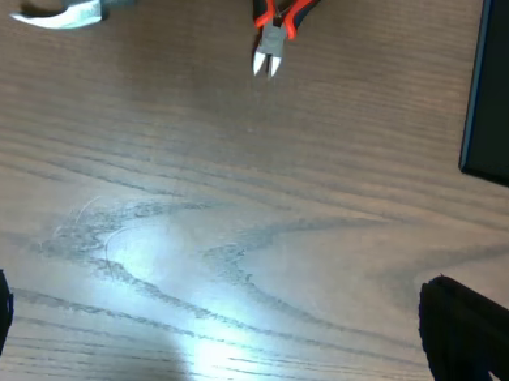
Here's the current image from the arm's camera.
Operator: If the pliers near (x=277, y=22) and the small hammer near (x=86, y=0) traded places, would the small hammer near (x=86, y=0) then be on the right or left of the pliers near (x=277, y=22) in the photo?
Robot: right
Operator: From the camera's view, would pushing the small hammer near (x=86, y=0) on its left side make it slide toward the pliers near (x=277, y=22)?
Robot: yes
